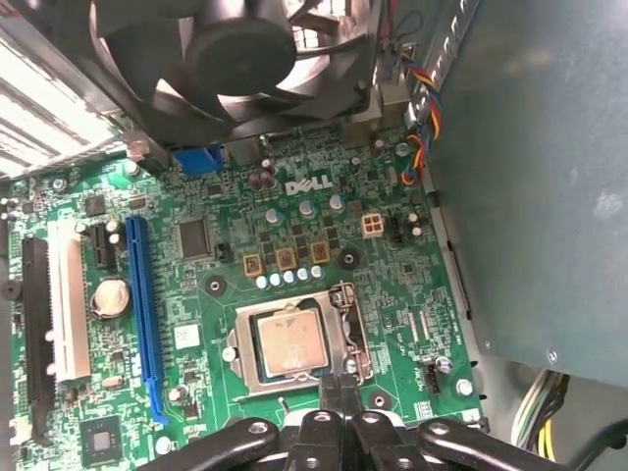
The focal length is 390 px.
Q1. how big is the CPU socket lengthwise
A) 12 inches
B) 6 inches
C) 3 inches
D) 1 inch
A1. C

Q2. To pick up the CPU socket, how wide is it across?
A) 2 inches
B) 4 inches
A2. A

